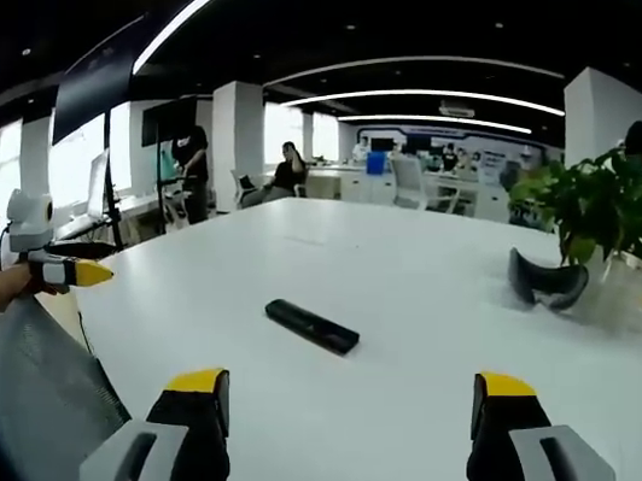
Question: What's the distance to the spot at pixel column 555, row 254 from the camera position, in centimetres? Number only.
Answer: 53.7

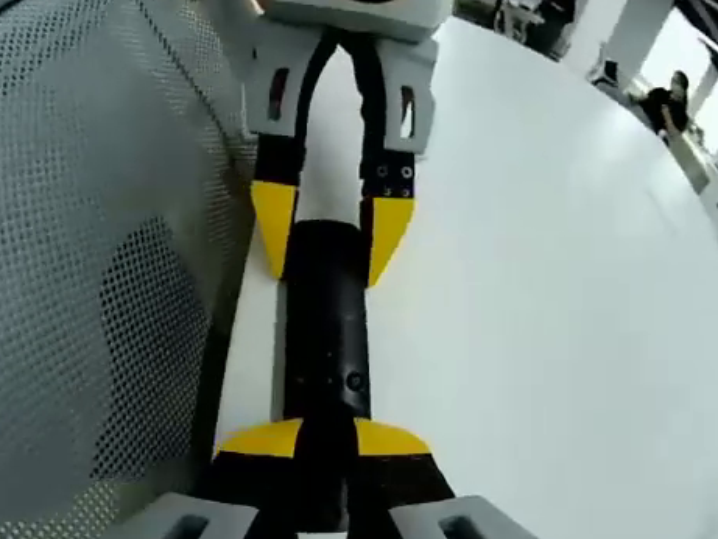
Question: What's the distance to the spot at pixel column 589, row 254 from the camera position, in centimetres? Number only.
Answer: 24.4

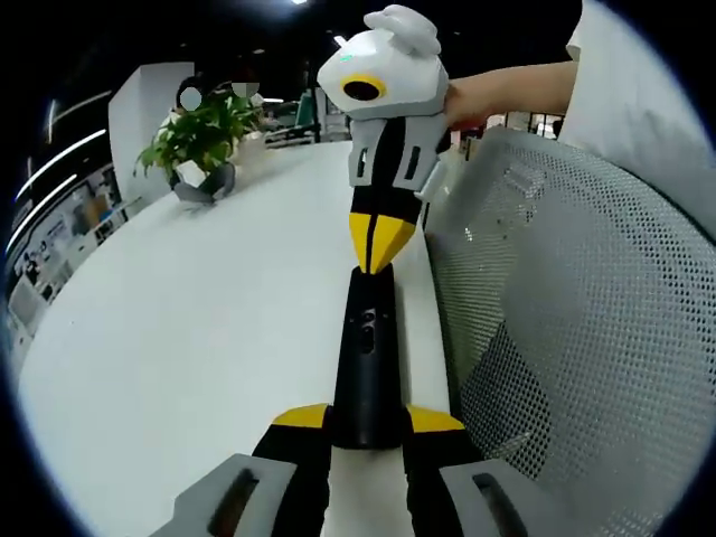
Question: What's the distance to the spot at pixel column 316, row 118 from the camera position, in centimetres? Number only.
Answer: 131.7

